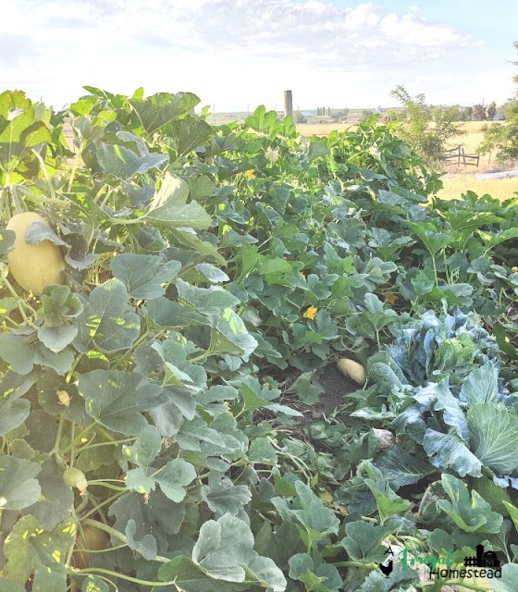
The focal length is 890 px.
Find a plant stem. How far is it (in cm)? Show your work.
Position in the image: (123, 577)
Opposite edges: (69, 570), (178, 588)
Span in pixels = √((178 - 69)² + (588 - 570)²) = 110 px
True span ≈ 26.1 cm
Distance from the camera = focal length · true span / span in pixels = 890 · 26.1 / 110 = 211.2 cm
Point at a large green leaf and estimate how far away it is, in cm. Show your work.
Position in the image: (233, 553)
Opposite edges: (200, 532), (285, 586)
Span in pixels = √((285 - 200)² + (586 - 532)²) = 101 px
True span ≈ 24.5 cm
Distance from the camera = focal length · true span / span in pixels = 890 · 24.5 / 101 = 215.9 cm
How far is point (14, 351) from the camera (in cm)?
195.8
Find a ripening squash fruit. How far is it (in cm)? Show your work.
Position in the image: (33, 257)
Opposite edges: (18, 214), (43, 287)
Span in pixels = √((43 - 18)² + (287 - 214)²) = 77 px
True span ≈ 18.1 cm
Distance from the camera = focal length · true span / span in pixels = 890 · 18.1 / 77 = 209.2 cm
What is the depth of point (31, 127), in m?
2.15
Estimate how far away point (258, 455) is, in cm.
294.2
